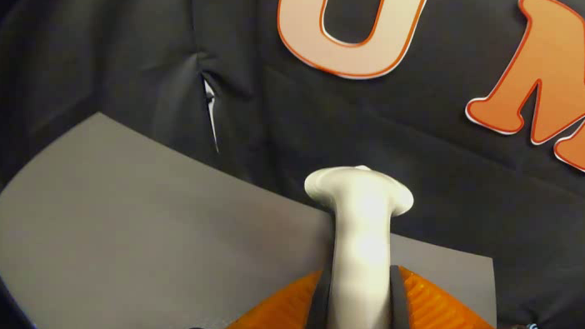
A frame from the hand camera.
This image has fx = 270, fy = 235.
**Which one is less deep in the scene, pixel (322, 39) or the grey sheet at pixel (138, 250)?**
The grey sheet at pixel (138, 250)

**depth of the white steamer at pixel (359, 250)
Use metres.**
About 0.130 metres

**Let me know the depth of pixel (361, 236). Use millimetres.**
About 137 millimetres

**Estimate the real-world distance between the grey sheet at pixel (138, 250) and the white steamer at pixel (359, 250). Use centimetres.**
About 14.7 centimetres

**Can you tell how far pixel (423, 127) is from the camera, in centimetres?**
About 45.2 centimetres

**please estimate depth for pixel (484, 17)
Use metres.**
About 0.272 metres

